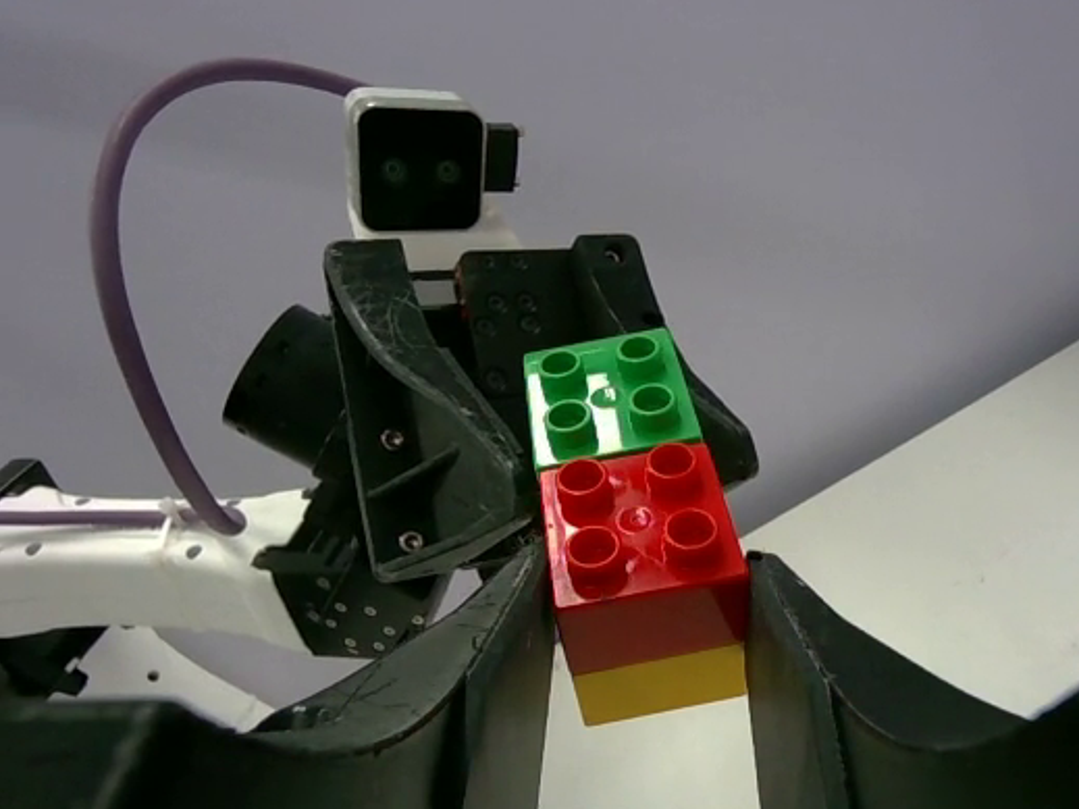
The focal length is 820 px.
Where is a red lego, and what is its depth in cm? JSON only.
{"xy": [649, 575], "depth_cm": 13.0}
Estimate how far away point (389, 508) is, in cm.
21.9
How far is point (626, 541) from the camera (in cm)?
13.6
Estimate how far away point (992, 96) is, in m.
0.670
